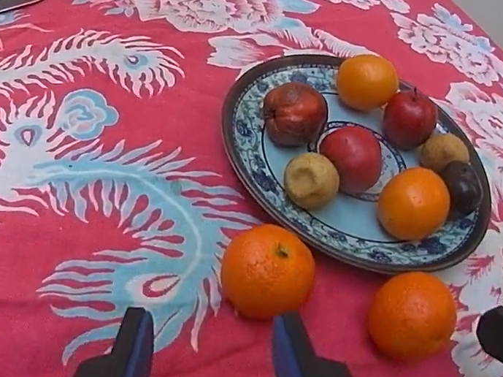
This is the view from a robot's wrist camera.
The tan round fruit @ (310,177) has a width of 23 mm.
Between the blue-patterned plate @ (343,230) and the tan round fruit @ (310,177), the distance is 30 mm.
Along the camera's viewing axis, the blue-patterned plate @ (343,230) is 191 mm out.
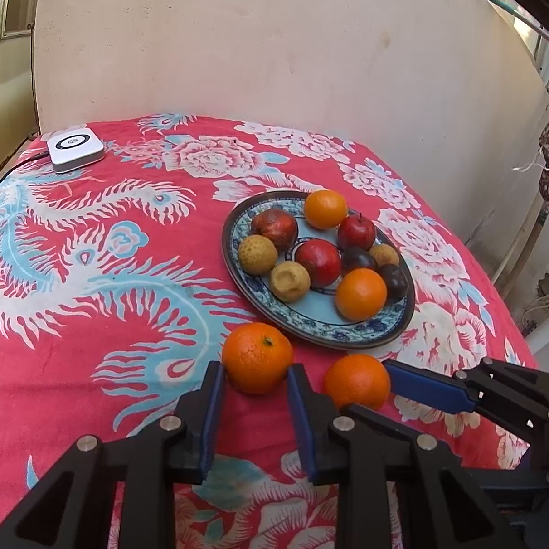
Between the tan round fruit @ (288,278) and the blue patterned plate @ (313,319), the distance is 31 mm.
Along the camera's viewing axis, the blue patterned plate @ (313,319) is 166 mm out.
